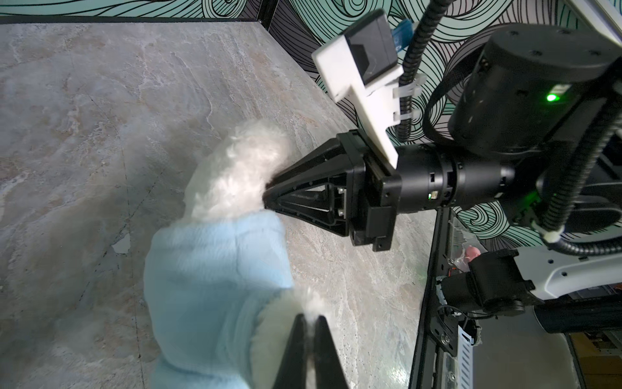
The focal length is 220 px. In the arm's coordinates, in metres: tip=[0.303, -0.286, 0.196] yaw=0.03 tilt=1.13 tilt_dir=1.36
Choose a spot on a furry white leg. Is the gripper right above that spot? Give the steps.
Furry white leg: at (225, 188)
Spot straight below the gripper: (224, 349)
Offset right in the image ≈ -0.042 m
Offset up in the image ≈ 0.082 m
Image right, in the arm's axes = (cos(yaw), sin(yaw)) = (cos(0.03), sin(0.03)) = (1.000, 0.030)
Image up, in the arm's axes = (-sin(yaw), cos(yaw)) = (-0.030, 1.000)
Move = offset right · image right + offset up · image up = -0.042 · (1.000, 0.030) + 0.082 · (-0.030, 1.000) = (-0.044, 0.081) m
New position = tip + move = (0.303, -0.286) + (-0.044, 0.081) = (0.259, -0.205) m
Length of the move = √((-0.044)² + 0.081²) = 0.092 m
Lined up (within 0.02 m)? 0.092 ≥ 0.02, so no
